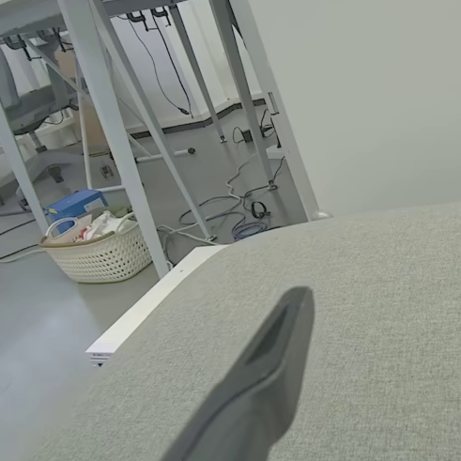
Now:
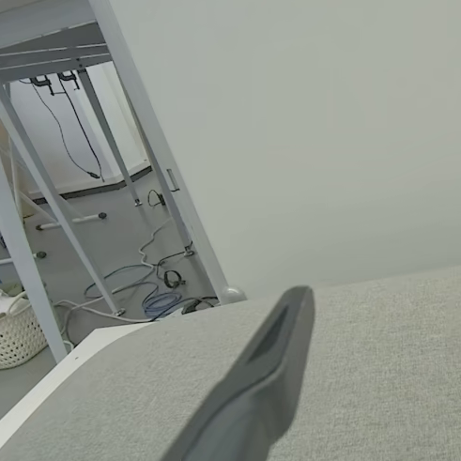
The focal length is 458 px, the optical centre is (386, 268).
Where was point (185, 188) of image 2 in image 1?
[284, 112]
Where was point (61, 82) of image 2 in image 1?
[154, 18]
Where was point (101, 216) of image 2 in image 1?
[191, 151]
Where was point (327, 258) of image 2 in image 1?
[415, 187]
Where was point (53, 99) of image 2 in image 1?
[147, 34]
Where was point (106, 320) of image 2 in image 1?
[201, 244]
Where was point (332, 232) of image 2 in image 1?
[423, 160]
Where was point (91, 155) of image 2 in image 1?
[182, 92]
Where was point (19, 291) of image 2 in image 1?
[125, 212]
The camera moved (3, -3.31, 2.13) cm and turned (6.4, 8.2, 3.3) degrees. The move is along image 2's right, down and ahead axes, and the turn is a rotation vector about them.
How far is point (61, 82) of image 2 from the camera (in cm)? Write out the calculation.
In image 1: (154, 18)
Lens distortion: too large to triangulate
Depth by eye ≈ 227.9 cm
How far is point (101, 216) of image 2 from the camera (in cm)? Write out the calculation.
In image 1: (191, 151)
Lens distortion: small
Without the rotation = (191, 151) rotated by (-6.4, -8.2, -3.3) degrees = (108, 211)
Disparity in x = 108 - 101 = 7 px, too small to triangulate
Depth by eye ≈ 245.2 cm
